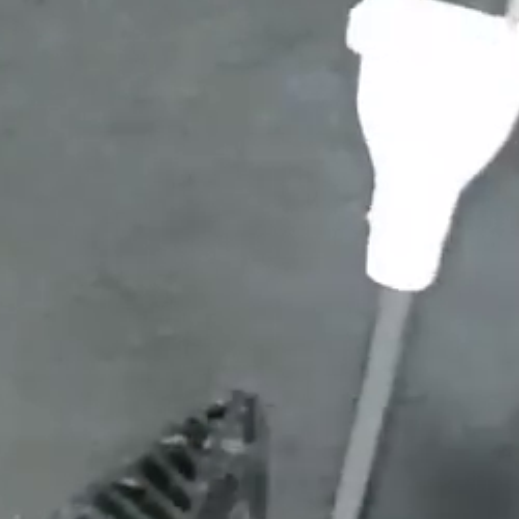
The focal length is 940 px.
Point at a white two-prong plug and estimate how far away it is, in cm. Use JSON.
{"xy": [447, 73], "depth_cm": 12.5}
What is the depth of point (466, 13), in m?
0.124
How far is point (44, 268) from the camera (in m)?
0.152
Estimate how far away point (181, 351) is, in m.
0.156
